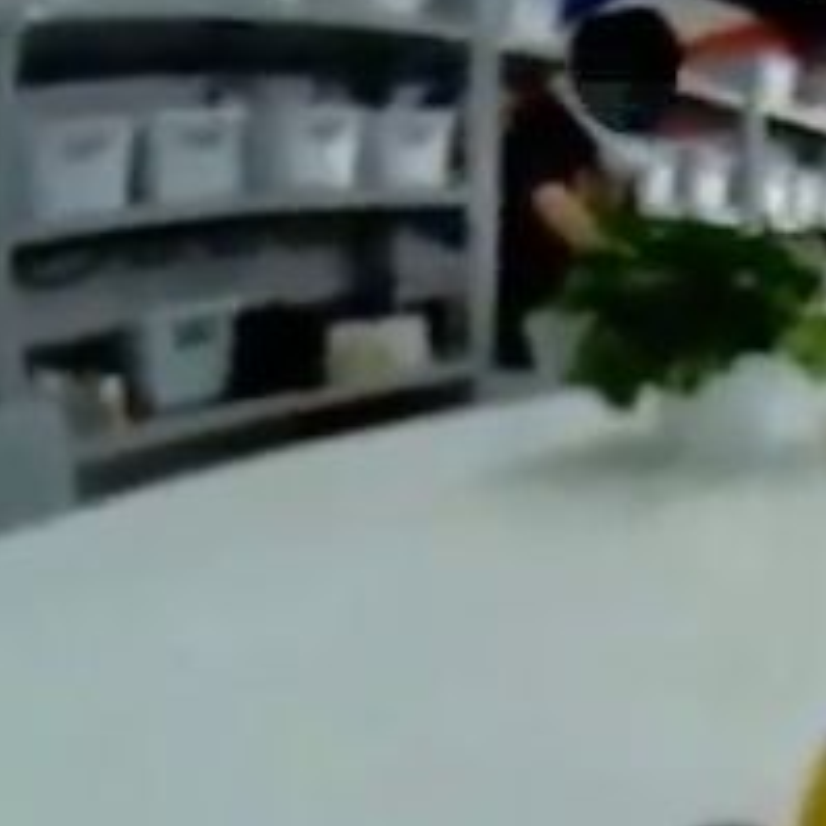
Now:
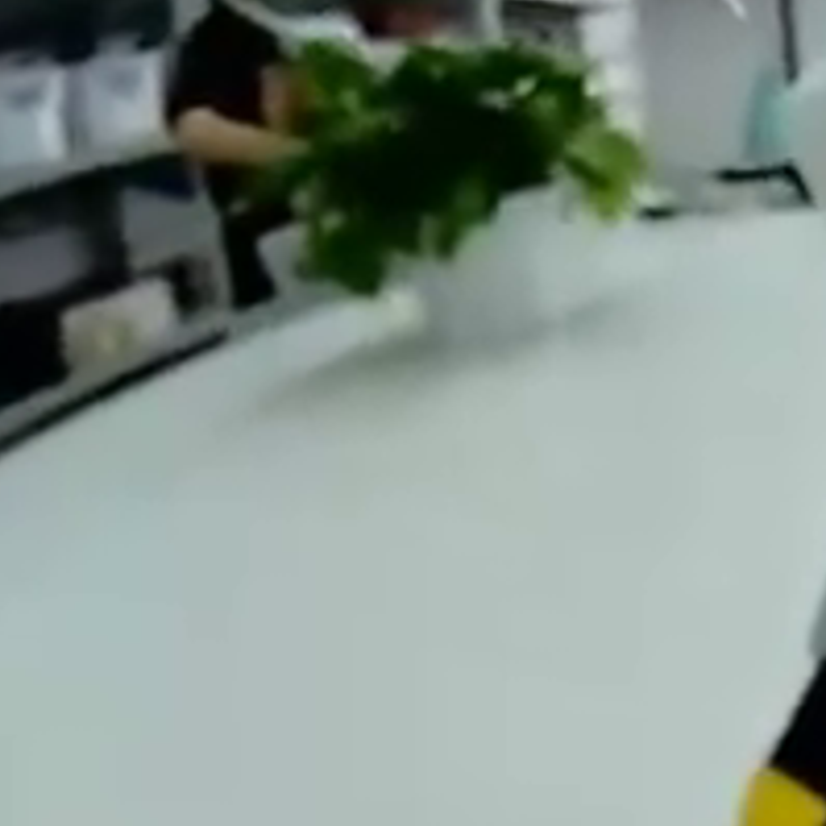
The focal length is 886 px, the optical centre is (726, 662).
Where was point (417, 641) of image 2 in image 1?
[631, 662]
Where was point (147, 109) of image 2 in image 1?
[432, 163]
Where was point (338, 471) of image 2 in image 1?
[586, 544]
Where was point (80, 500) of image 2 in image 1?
[375, 511]
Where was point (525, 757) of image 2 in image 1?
[681, 728]
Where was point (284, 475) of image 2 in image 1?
[545, 537]
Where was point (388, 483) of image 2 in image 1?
[621, 562]
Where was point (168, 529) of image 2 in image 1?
[456, 554]
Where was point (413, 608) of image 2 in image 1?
[630, 643]
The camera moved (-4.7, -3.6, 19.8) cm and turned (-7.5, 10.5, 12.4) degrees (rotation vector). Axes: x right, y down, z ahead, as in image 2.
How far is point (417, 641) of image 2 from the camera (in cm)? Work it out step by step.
Same point in image 1: (631, 662)
Lens distortion: too large to triangulate
Depth ≈ 28.4 cm
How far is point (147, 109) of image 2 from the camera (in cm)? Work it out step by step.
Same point in image 1: (432, 163)
Lens distortion: too large to triangulate
Depth ≈ 154.3 cm
